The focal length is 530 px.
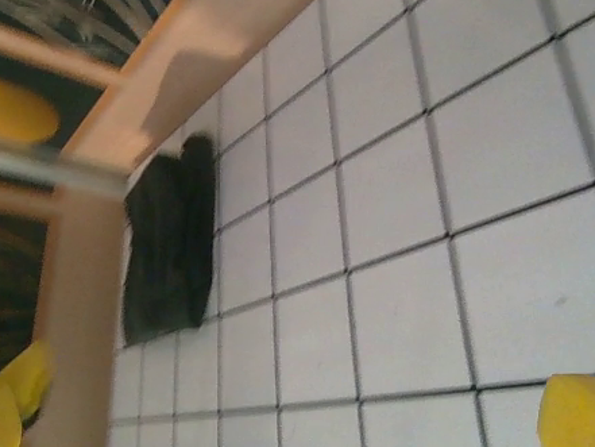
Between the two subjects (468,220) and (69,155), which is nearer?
(468,220)

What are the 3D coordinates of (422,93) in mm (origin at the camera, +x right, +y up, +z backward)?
(96, 100, -414)

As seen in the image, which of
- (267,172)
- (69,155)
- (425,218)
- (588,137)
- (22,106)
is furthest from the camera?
(69,155)

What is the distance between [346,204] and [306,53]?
7.34 inches

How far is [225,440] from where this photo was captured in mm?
529

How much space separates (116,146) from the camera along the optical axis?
0.849m

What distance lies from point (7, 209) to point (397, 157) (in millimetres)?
668

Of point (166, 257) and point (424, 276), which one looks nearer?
point (424, 276)

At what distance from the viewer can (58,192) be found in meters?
0.880

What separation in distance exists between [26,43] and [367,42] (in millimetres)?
422

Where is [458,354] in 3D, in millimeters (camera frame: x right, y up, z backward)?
(102, -83, -348)

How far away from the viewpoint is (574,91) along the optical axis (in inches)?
12.68

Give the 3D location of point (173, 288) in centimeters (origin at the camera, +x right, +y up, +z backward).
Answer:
(-14.1, -7.3, -60.0)

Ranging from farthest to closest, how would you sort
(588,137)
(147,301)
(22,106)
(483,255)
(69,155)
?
1. (69,155)
2. (22,106)
3. (147,301)
4. (483,255)
5. (588,137)

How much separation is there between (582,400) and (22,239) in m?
0.876

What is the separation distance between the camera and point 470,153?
37.1cm

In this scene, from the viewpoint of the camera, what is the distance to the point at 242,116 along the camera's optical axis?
62.9 centimetres

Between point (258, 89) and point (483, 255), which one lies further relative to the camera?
point (258, 89)

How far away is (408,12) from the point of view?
443mm

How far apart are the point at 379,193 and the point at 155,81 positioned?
408mm

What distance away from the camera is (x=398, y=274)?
1.310 ft

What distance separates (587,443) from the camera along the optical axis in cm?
8.3

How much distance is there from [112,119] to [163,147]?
86 millimetres
